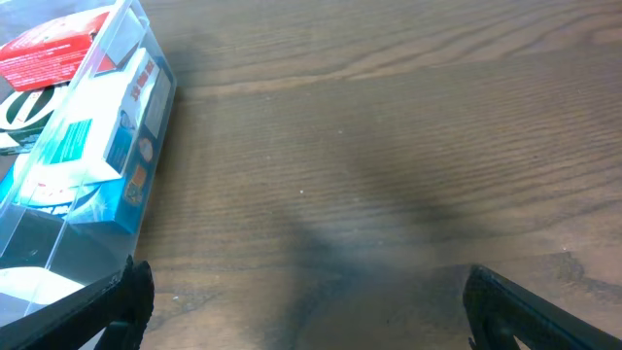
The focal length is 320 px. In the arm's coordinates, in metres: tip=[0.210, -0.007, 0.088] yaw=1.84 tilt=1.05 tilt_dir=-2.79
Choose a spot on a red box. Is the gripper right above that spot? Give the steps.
Red box: pixel (42, 56)
Going straight down, the gripper lands at: (335, 339)
Error right in the picture ≈ -0.198 m
Error up in the picture ≈ 0.173 m
Picture right, in the arm's axes = (cos(yaw), sin(yaw)) = (cos(1.84), sin(1.84)) = (-0.266, 0.964)
Picture up, in the arm's axes = (-sin(yaw), cos(yaw)) = (-0.964, -0.266)
Move = error right × picture right + error up × picture up = -0.198 × (-0.266, 0.964) + 0.173 × (-0.964, -0.266) = (-0.114, -0.237) m
New position = tip + move = (0.210, -0.007) + (-0.114, -0.237) = (0.096, -0.244) m
Distance to move = √((-0.114)² + (-0.237)²) = 0.263 m
Lined up (within 0.02 m)? 0.263 ≥ 0.02, so no
